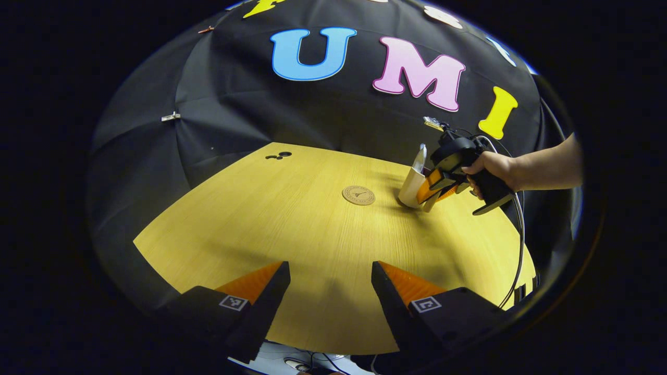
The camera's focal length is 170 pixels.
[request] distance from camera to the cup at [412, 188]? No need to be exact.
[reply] The camera is 0.39 metres from the cup at [412, 188].
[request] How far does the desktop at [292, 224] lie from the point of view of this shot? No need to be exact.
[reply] The depth is 0.32 metres.
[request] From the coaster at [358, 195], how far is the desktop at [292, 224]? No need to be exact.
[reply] About 0.21 metres, straight-line.
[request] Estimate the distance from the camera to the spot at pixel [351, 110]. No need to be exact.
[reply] Roughly 0.56 metres.
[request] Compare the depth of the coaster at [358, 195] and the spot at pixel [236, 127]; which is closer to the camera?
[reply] The coaster at [358, 195], by the look of it.
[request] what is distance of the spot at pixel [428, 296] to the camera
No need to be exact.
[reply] Its depth is about 0.08 metres.
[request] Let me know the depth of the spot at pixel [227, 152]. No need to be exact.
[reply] Close to 0.63 metres.
